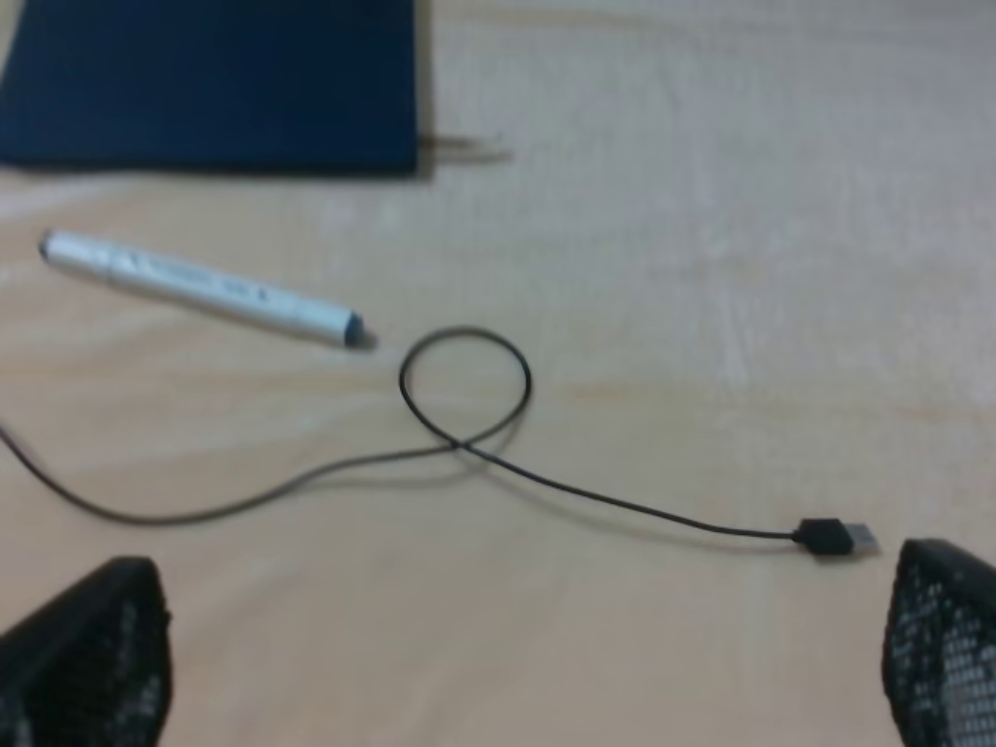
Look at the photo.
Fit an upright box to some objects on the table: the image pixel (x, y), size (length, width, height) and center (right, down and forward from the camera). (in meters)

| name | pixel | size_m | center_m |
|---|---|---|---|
| white marker pen | [122, 266] | [0.151, 0.016, 0.016] | [-0.133, -0.036, 0.429] |

